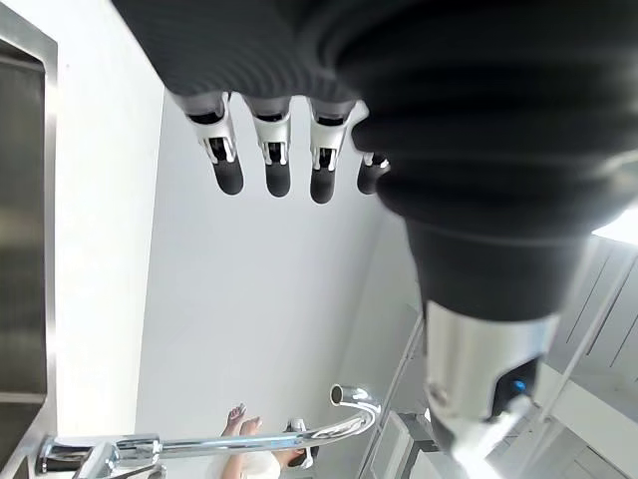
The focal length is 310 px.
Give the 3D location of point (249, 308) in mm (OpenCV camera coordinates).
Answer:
(-313, 223, 1321)

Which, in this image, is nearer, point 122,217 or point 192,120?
point 192,120

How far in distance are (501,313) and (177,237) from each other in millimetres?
1178

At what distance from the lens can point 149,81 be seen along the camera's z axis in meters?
0.76

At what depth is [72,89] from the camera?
1.221 ft

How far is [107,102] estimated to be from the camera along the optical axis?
0.50 metres

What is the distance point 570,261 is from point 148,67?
0.92 meters

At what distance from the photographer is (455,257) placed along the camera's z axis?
62 millimetres

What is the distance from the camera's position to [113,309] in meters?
0.72

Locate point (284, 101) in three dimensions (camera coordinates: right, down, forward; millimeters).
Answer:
(-15, -60, 119)

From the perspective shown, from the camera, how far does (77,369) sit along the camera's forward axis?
0.54m

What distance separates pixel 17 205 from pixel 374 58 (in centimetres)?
40.4

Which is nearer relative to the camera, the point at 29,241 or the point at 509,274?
the point at 509,274

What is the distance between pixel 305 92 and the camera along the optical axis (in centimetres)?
7.9

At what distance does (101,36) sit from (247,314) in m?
1.06

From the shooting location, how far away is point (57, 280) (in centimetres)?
41.0

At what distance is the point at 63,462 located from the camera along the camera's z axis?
367mm

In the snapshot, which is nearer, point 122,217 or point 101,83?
point 101,83

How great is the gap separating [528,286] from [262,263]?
1.26 m

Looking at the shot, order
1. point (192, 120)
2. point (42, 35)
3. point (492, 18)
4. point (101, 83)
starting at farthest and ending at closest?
point (101, 83) → point (42, 35) → point (192, 120) → point (492, 18)

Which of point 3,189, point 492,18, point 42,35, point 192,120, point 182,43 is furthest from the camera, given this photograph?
point 3,189

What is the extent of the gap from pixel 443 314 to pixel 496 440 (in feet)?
0.14

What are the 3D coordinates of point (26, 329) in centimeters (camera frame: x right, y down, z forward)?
(-33.5, 8.3, 34.7)
